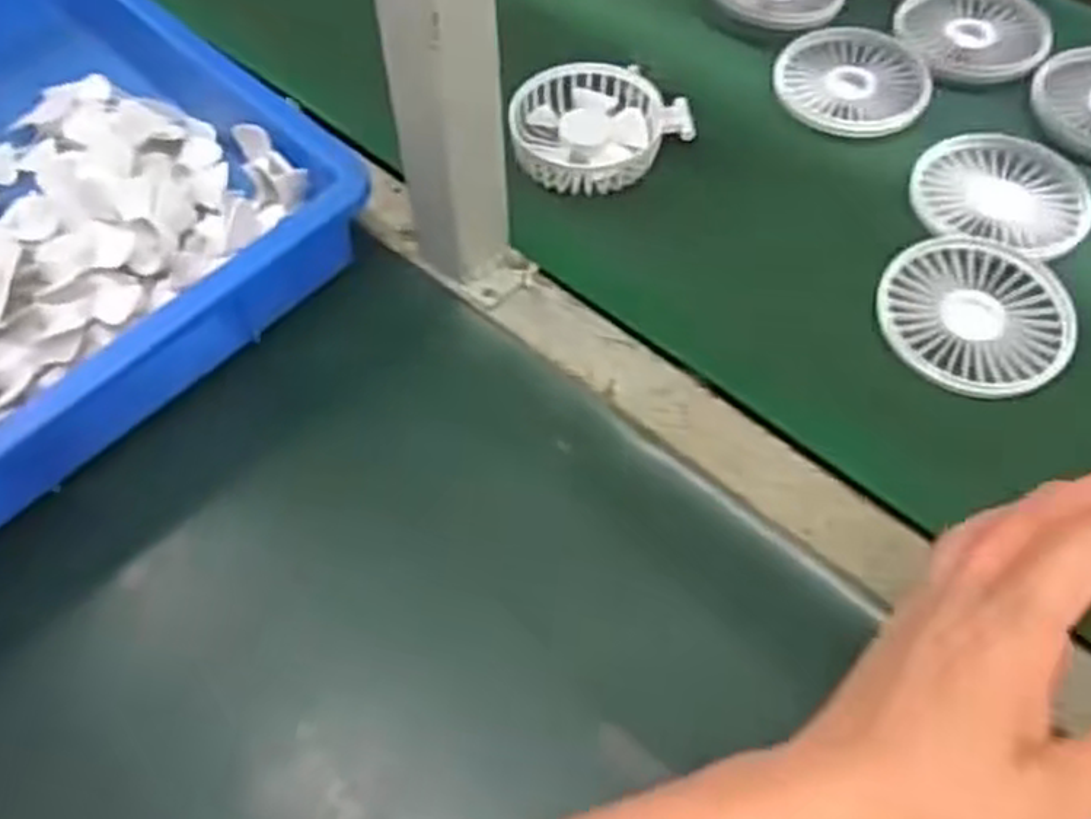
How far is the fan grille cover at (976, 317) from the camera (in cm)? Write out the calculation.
Endpoints: (874, 314), (1077, 314)
Physical span ≈ 10.3 cm
Apparent span = 1077 - 874 = 203 px
Focal length ≈ 1020 px
Depth = focal length * physical span / apparent span = 1020 * 10.3 / 203 = 51.8 cm
